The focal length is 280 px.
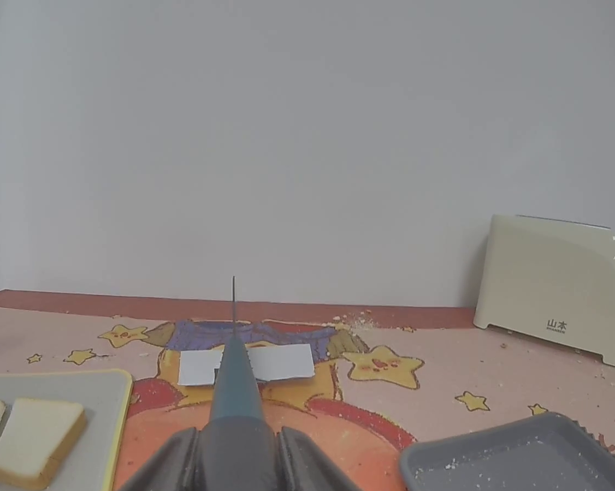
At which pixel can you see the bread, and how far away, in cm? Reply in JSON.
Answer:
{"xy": [6, 436], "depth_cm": 8.9}

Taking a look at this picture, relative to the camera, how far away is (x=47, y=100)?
41.2 cm

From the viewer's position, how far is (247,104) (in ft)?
1.416

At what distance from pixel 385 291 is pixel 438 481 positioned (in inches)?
13.74

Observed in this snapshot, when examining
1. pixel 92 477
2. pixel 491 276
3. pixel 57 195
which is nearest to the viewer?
pixel 92 477

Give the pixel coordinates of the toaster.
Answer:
[563,287]

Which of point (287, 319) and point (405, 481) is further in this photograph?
point (287, 319)

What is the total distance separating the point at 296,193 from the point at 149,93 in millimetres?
316

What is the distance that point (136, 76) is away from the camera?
0.419m

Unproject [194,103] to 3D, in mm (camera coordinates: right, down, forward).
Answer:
(-176, -243, 428)

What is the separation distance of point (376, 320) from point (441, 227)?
0.624ft

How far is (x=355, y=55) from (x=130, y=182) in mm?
434

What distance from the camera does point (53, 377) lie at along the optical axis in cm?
17.6

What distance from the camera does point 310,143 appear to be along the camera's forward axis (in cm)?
44.1

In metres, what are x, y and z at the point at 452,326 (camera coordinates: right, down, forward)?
(0.210, 0.108, 0.383)

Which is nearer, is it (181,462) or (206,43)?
(181,462)

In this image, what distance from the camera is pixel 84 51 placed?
406 millimetres

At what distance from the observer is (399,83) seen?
434 millimetres

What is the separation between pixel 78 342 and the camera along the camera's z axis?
10.18 inches
